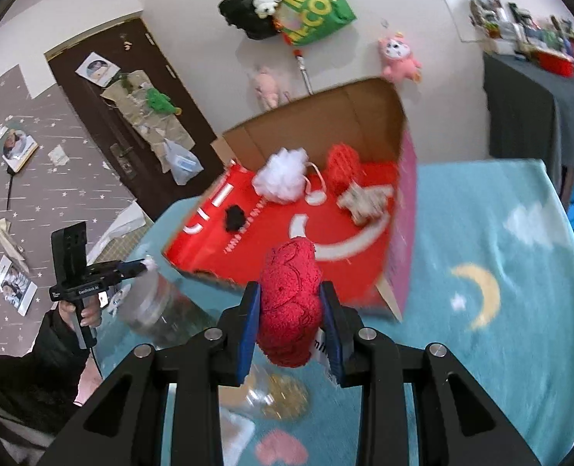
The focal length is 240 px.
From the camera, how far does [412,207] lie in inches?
9.02

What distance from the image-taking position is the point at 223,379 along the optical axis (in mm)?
64

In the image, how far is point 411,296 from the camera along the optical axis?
18.9 centimetres

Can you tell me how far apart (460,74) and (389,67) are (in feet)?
1.183

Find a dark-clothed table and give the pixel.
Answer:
(537, 109)

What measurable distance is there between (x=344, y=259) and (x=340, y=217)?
0.075 meters

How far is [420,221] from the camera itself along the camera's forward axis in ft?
0.796

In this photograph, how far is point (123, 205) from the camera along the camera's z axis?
1149 mm

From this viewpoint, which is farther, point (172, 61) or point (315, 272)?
point (172, 61)

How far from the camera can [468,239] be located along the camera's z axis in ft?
0.628

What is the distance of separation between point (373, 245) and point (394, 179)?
0.121m

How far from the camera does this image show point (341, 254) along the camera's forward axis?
26.2 centimetres

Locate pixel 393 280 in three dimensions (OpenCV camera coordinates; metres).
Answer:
(0.076, 0.034, 0.154)

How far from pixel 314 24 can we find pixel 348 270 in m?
1.010

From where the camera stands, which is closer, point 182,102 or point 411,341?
point 411,341

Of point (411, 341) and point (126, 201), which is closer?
point (411, 341)

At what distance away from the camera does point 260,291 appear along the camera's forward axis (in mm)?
116

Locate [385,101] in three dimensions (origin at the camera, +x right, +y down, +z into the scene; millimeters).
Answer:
(135, -179, 270)
